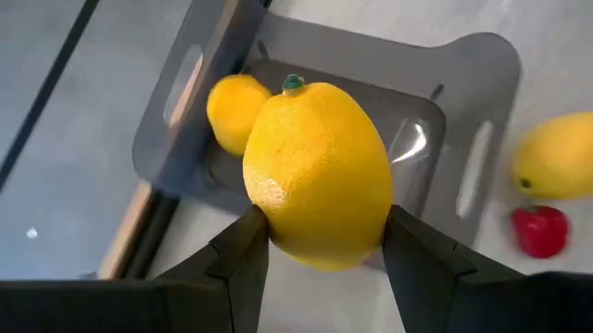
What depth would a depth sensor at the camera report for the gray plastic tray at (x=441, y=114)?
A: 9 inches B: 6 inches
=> A: 9 inches
